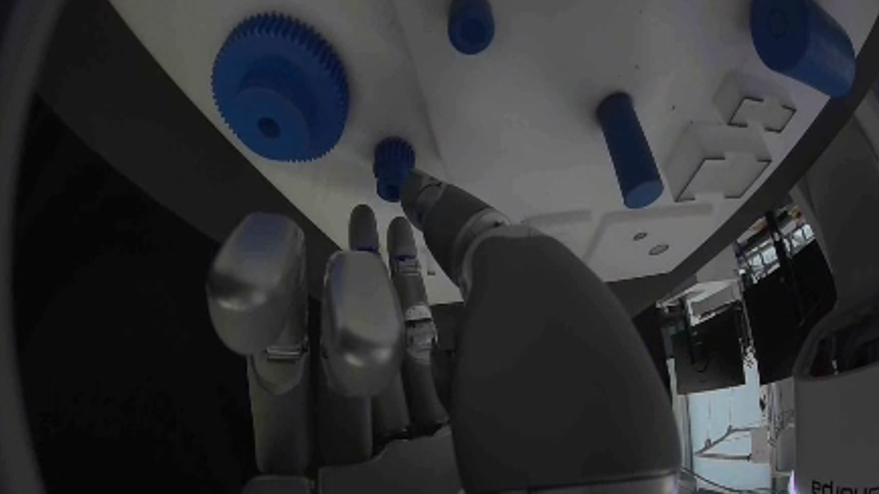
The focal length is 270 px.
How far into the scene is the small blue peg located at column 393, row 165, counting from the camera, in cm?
12.7cm
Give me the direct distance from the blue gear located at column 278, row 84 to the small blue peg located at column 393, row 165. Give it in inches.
2.4in
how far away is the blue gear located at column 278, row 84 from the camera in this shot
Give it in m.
0.078m
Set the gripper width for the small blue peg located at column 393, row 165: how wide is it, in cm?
2.0cm
